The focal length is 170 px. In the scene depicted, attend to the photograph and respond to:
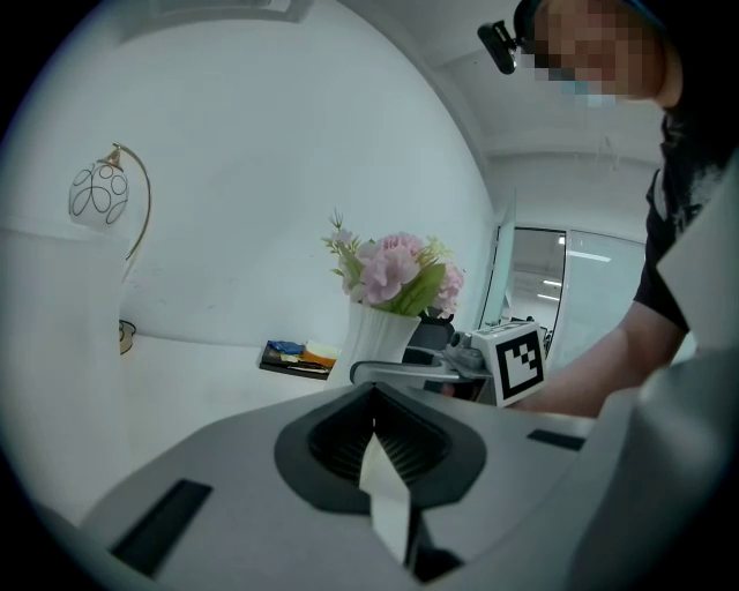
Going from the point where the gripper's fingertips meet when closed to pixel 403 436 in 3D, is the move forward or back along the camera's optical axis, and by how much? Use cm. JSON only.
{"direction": "back", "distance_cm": 3.7}

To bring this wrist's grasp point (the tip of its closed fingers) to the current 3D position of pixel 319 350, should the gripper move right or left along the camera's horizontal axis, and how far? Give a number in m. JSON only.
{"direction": "left", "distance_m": 0.158}

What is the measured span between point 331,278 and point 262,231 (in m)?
0.267

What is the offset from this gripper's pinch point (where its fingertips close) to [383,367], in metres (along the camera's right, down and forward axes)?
(0.003, 0.008, 0.034)

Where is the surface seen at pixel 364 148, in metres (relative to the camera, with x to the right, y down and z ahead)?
(-0.025, -0.574, 0.554)

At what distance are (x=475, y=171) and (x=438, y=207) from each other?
3.063ft

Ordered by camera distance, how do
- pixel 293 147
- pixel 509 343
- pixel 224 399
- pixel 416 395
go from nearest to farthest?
pixel 416 395 → pixel 509 343 → pixel 224 399 → pixel 293 147

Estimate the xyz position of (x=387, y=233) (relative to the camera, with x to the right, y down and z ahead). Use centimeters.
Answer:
(7.1, -27.1, 72.4)

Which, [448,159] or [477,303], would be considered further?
[477,303]

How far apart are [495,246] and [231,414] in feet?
9.225

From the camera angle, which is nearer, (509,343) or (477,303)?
(509,343)

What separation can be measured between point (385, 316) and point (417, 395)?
0.069m

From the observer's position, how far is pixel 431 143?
80.9 centimetres

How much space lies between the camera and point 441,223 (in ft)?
3.307

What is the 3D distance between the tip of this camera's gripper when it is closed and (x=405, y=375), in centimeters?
3.8

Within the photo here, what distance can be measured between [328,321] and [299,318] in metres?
0.111

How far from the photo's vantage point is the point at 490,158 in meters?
1.813

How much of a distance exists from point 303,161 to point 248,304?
457 millimetres

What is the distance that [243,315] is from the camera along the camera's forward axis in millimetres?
426

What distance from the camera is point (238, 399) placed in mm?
249

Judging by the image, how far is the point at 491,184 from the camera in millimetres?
1945

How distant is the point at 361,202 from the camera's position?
608 millimetres

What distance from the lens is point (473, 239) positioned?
146.8 centimetres

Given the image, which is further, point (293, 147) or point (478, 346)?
point (293, 147)

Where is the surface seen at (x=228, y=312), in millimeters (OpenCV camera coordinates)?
(-389, 43, 397)

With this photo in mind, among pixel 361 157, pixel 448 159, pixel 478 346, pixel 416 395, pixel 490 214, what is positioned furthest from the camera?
pixel 490 214

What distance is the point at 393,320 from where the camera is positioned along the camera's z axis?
147mm
